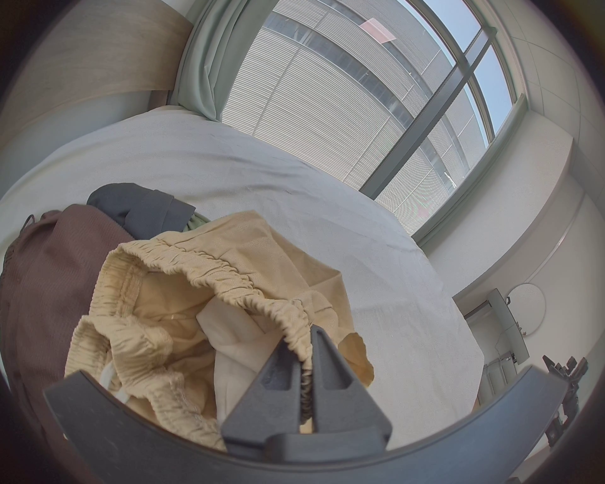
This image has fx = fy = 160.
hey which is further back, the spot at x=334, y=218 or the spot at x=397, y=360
the spot at x=334, y=218
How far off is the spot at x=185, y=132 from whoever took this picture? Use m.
0.420 m
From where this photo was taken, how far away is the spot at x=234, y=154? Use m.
0.485 m
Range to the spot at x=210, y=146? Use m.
0.436 m
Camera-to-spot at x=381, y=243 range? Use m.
0.633 m
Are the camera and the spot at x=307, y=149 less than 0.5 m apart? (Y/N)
N
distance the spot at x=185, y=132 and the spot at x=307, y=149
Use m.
0.837 m
